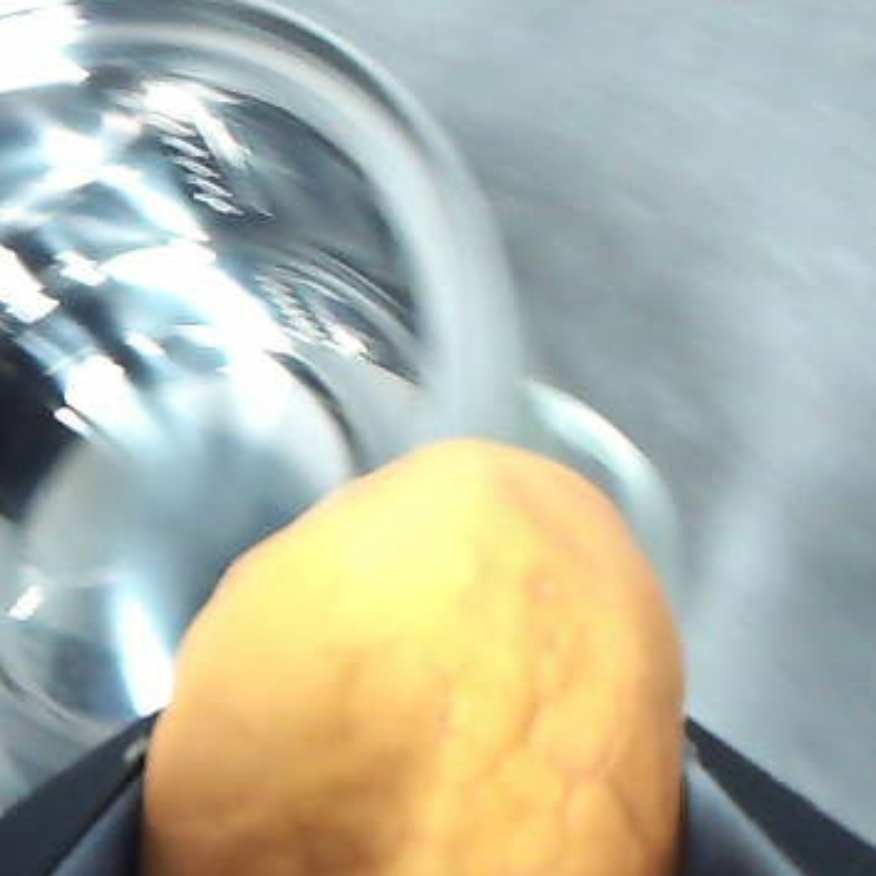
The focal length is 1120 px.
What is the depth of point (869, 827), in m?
0.313
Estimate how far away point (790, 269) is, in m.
0.375
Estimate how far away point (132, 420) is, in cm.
36.0
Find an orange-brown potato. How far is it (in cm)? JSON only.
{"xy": [413, 765], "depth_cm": 8.7}
